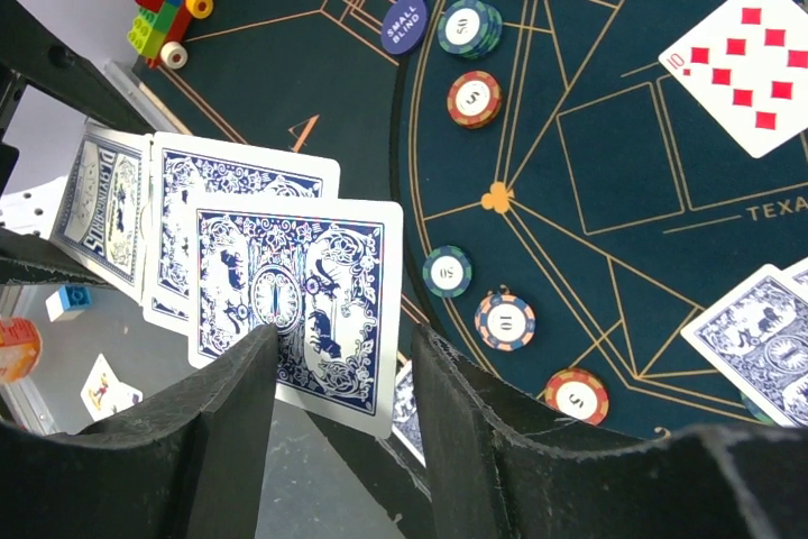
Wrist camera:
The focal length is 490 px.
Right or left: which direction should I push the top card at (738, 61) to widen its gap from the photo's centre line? right
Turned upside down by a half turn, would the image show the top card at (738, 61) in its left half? yes
